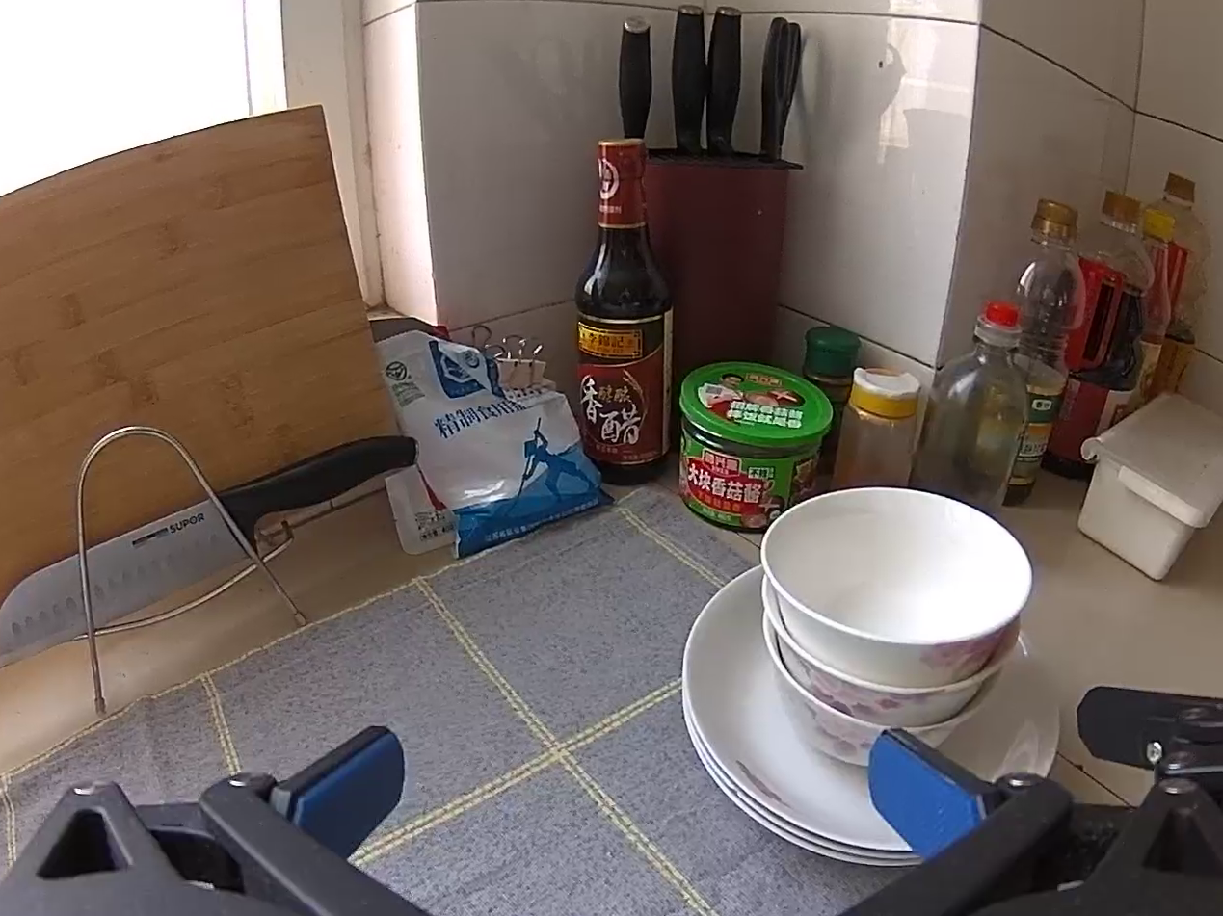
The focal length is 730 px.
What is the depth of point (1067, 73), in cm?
41.1
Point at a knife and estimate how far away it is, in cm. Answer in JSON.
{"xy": [149, 562], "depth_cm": 34.9}
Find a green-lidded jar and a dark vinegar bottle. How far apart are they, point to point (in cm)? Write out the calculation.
Green-lidded jar: pixel (754, 423), depth ~ 45.4 cm
Dark vinegar bottle: pixel (621, 293), depth ~ 45.7 cm
Difference in the image plane ~ 12.4 cm
Depth difference = 45.7 - 45.4 = 0.3 cm
Total distance = sqrt(difference in the image plane**2 + depth difference**2) = sqrt(12.4**2 + 0.3**2) = 12.4 cm
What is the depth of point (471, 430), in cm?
45.8
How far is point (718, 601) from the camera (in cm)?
36.0
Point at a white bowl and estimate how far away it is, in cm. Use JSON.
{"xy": [898, 588], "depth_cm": 32.0}
